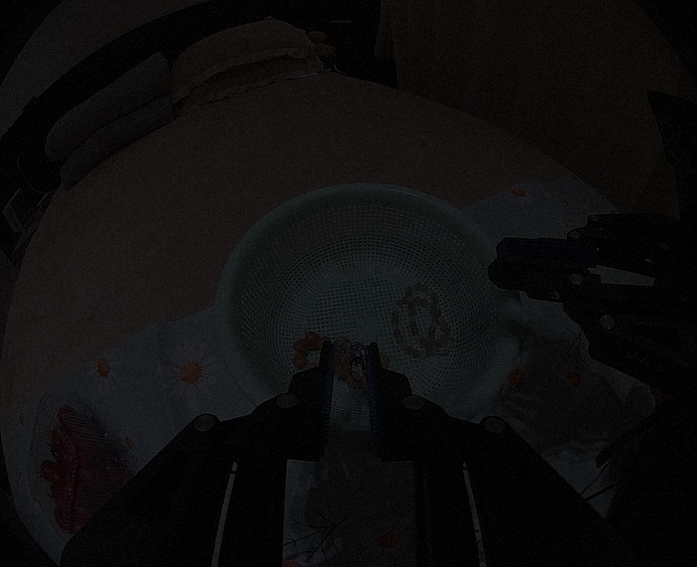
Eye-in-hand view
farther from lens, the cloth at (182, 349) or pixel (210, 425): cloth at (182, 349)
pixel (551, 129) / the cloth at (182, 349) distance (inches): 51.0
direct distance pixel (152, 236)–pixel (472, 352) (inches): 16.4
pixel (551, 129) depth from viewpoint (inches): 28.1
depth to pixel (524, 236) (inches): 11.2
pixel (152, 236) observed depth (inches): 12.3
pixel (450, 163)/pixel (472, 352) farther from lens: pixel (450, 163)
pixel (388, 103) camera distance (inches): 23.9
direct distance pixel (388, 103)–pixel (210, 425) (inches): 30.6
